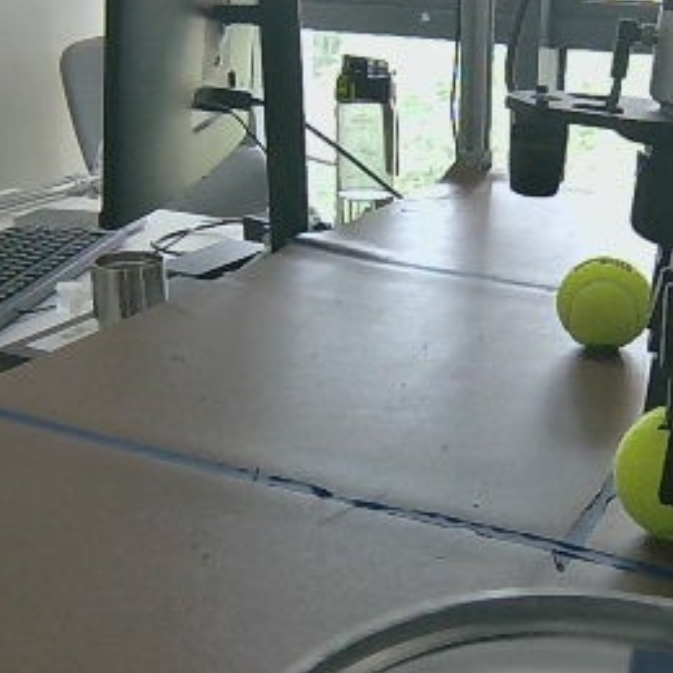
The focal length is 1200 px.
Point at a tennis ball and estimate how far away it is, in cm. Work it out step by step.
Location: (604, 301)
Opposite edges: (604, 257), (604, 348)
Apparent span = 348 - 257 = 91 px
Actual span ≈ 6.3 cm
Distance = focal length × actual span / apparent span = 1200 × 6.3 / 91 = 83.1 cm
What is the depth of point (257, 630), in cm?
50.8
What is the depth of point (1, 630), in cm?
50.1
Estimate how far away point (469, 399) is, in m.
0.76
